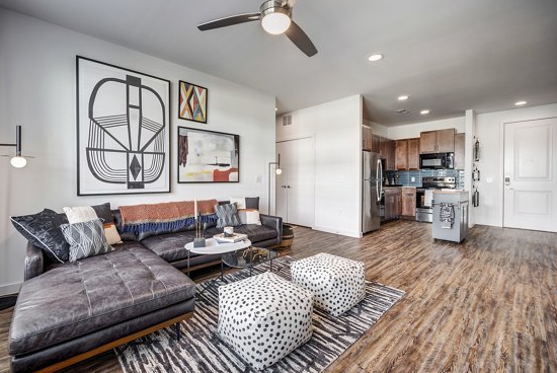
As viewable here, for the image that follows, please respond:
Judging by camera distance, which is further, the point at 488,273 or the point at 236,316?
the point at 488,273

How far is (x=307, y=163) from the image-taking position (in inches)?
230

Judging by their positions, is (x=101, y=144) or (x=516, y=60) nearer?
(x=101, y=144)

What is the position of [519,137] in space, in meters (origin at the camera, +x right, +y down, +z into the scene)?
(5.58, -1.15, 5.81)

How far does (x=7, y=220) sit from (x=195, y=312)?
7.13 feet

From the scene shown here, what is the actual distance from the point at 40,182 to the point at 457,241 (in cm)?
623

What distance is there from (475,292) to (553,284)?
3.39 feet

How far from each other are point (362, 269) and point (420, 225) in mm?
4743

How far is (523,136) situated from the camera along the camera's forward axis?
18.9 ft

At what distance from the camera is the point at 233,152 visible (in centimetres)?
423

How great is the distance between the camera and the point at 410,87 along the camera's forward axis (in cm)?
439

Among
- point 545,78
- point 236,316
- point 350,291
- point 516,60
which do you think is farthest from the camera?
point 545,78

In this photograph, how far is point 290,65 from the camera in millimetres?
3516

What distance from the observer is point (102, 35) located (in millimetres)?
2774

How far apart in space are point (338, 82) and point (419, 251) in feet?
10.3

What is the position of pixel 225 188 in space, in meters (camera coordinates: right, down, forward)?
(-0.94, 0.02, 4.17)

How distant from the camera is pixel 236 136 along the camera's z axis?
4.27 metres

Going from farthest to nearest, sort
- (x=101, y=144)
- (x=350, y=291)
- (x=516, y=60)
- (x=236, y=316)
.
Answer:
(x=516, y=60), (x=101, y=144), (x=350, y=291), (x=236, y=316)

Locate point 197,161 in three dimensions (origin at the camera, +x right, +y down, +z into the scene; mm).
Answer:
(-1296, -399, 3782)

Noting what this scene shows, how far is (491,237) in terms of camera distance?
500cm

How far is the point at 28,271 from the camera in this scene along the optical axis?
1829mm

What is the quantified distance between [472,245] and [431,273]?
6.29 feet
